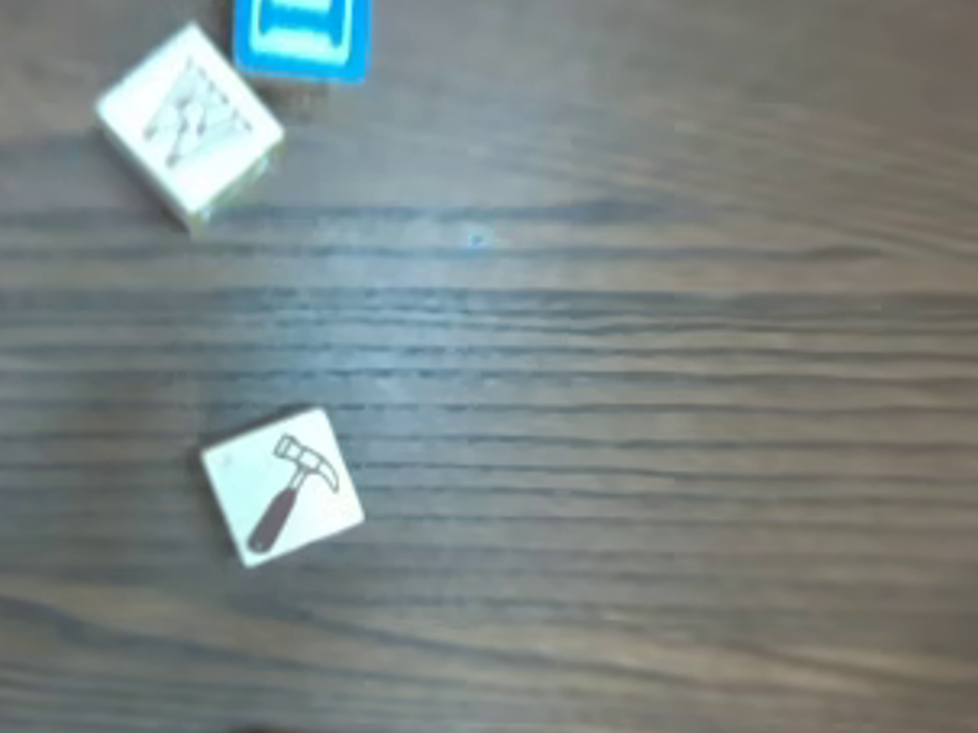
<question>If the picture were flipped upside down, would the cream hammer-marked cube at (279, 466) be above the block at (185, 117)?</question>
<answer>yes</answer>
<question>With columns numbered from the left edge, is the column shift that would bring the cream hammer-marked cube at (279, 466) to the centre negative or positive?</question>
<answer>positive</answer>
